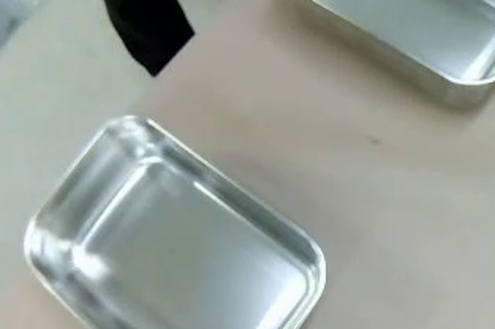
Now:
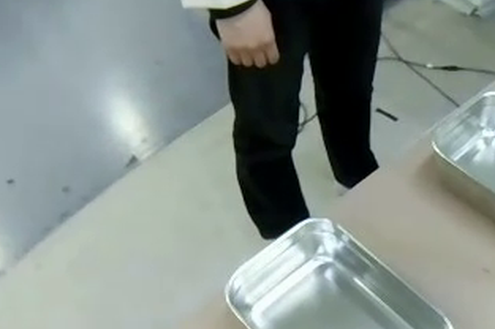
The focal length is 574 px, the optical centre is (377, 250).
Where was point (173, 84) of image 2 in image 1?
out of view
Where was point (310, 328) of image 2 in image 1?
[149, 259]
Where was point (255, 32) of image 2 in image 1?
out of view
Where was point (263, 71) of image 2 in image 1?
out of view
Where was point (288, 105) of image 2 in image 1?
out of view
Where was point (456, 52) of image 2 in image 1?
out of view
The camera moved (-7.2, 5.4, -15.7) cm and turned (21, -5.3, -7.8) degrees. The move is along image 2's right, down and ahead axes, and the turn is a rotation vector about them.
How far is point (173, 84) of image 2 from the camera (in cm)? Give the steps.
Match in image 1: out of view, so can't triangulate
Depth: about 205.0 cm
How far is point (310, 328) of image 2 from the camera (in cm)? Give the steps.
Match in image 1: (149, 259)
Lens distortion: too large to triangulate
Depth: about 52.7 cm
